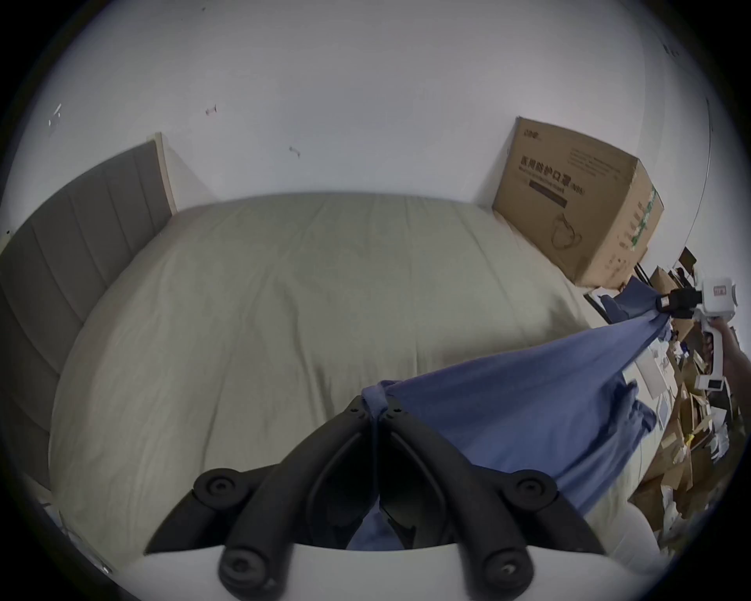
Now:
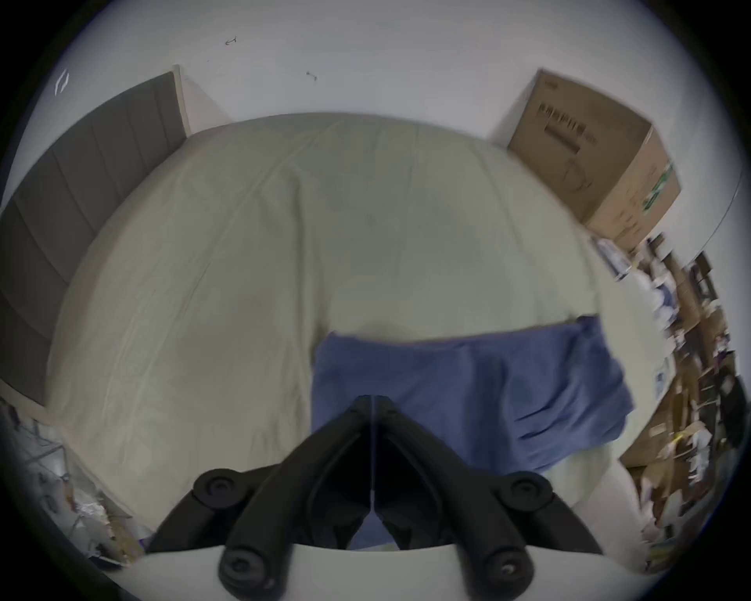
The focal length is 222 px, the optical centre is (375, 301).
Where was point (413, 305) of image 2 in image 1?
hidden
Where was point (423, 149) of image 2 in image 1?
[415, 234]
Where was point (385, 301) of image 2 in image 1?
hidden
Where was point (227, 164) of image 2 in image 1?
[213, 263]
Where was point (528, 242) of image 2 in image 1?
[530, 337]
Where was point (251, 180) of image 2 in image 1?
[240, 294]
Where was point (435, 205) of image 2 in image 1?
[437, 318]
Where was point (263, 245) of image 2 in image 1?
[267, 393]
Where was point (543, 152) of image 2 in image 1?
[529, 209]
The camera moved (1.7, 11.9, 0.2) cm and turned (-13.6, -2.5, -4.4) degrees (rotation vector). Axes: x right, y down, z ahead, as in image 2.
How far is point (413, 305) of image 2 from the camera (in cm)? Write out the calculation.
Same point in image 1: hidden, so can't triangulate
Depth by eye ≈ 24.4 cm
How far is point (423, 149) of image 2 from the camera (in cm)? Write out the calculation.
Same point in image 1: (415, 234)
Lens distortion: too large to triangulate
Depth by eye ≈ 51.4 cm
